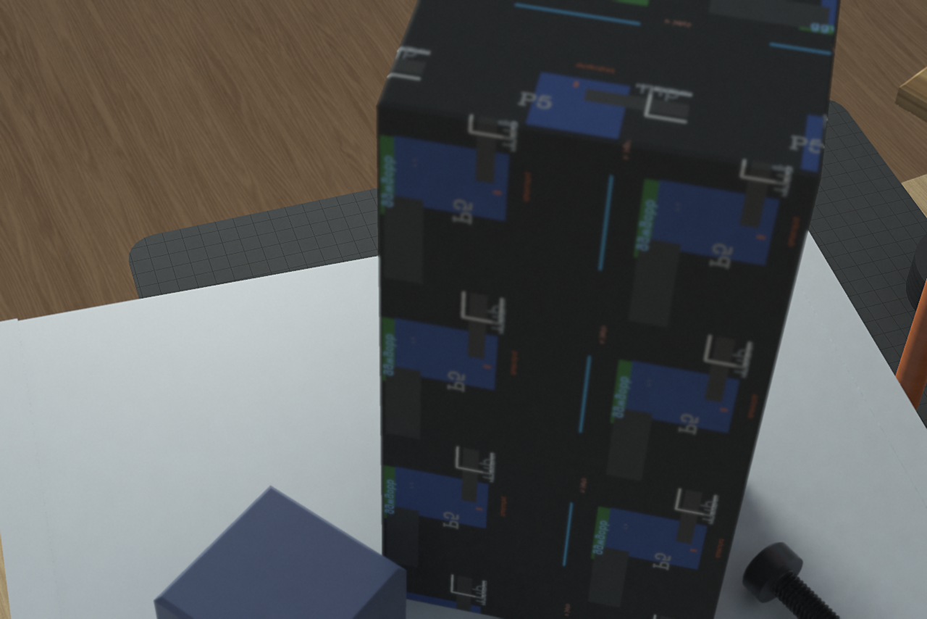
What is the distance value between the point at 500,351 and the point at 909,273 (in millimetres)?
463

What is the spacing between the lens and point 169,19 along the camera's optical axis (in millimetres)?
2333

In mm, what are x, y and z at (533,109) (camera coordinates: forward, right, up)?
(319, 13, 37)

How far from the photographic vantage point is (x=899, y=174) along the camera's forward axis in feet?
7.08

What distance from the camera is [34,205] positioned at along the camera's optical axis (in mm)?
2078

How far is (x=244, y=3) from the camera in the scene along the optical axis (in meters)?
2.36

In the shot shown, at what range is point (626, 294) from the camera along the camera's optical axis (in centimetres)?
34.2

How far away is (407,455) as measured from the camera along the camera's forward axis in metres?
0.39

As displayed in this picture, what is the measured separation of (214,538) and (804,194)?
8.00 inches

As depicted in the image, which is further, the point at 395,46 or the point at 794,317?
the point at 395,46

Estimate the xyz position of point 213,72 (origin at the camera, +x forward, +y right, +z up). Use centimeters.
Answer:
(225.8, -32.9, 31.0)

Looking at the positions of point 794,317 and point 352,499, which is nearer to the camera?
point 352,499

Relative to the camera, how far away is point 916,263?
76.8 cm

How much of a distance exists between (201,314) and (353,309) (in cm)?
4.4

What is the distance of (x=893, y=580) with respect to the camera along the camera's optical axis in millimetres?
446

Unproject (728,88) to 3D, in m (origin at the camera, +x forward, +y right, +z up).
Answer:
(0.325, 0.050, 0.042)

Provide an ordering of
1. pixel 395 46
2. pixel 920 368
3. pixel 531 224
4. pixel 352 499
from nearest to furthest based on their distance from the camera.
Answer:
1. pixel 531 224
2. pixel 352 499
3. pixel 920 368
4. pixel 395 46

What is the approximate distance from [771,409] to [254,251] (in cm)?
35.9

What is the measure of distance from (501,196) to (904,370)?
277 mm

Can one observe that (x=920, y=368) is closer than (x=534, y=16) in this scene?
No

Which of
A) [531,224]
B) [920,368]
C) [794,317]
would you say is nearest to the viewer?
[531,224]

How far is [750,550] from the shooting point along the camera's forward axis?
0.45 m
